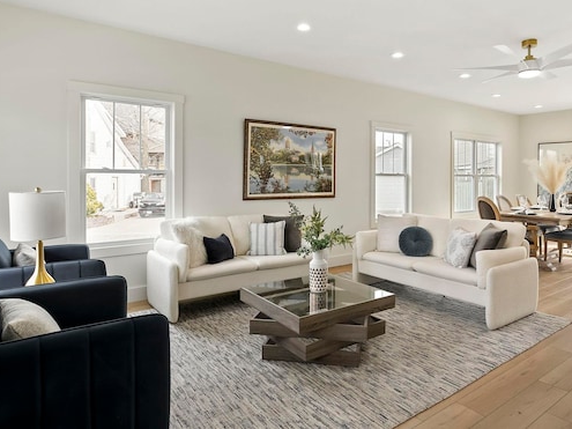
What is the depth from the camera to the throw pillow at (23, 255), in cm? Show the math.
Edges: (12, 255), (37, 254)
True size parallel to the image plane ≈ 17.8 cm
Size in the image = √((37 - 12)² + (255 - 254)²) = 25 px
Focal length ≈ 390 px
Depth = focal length × true size / size in the image = 390 × 17.8 / 25 = 277.7 cm
